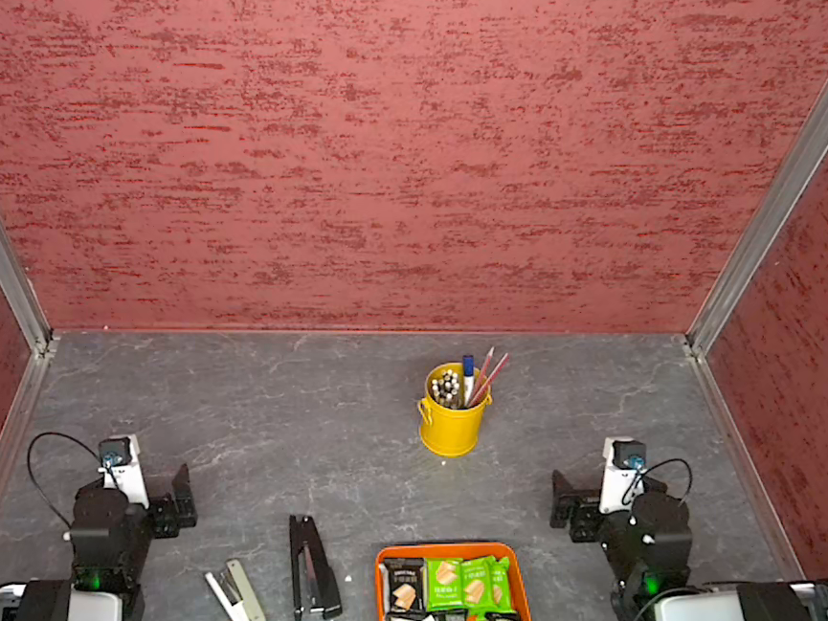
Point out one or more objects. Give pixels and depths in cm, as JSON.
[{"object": "black stapler", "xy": [316, 587], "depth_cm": 91.1}]
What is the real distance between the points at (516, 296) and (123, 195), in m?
0.668
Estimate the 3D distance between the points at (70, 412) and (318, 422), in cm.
40.3
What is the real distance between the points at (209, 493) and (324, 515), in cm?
17.7
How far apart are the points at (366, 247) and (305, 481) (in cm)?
39.1
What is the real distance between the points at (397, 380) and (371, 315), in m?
0.139
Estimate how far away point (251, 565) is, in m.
0.958
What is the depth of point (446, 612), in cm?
89.4
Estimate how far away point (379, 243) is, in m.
1.119
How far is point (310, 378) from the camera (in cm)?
117.8
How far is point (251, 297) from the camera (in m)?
1.216
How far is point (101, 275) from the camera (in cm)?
117.8
